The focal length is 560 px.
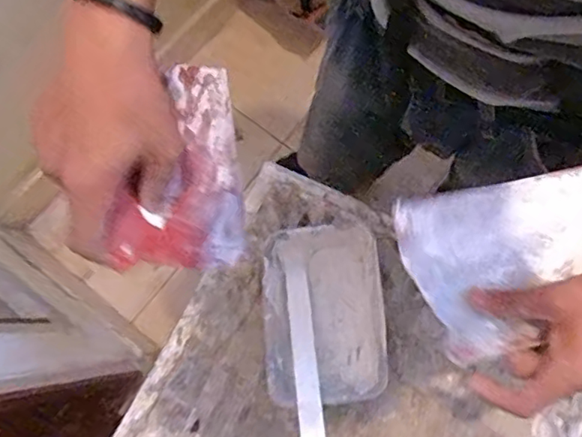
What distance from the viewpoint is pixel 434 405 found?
595 mm

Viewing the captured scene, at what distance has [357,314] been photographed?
62.8cm

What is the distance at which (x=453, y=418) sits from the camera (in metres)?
0.59

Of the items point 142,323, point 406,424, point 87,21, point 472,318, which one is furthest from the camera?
point 142,323

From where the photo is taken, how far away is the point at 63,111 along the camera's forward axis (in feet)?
1.24

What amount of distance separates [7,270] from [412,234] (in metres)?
1.29

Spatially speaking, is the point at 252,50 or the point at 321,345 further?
the point at 252,50

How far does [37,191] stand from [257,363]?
4.021 feet

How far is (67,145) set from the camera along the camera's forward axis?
383mm

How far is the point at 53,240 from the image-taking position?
1.64m

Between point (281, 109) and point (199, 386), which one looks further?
point (281, 109)

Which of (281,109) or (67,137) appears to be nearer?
(67,137)

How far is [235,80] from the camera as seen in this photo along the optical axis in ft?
5.43

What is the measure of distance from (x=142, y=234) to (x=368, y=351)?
0.29 metres

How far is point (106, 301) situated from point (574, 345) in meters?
1.42

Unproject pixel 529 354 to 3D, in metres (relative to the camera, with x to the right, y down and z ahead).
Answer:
(0.184, 0.105, 0.414)

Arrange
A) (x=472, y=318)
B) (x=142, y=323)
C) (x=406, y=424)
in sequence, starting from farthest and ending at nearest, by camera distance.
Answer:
(x=142, y=323)
(x=406, y=424)
(x=472, y=318)

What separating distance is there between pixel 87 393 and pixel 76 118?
877 mm

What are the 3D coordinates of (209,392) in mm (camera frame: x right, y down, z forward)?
(-81, 184, 638)

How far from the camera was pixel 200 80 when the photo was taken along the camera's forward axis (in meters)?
0.50

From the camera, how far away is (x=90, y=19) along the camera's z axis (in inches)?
14.13

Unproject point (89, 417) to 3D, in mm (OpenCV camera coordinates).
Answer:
(-345, 350, 1107)

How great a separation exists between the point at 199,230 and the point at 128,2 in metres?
0.20
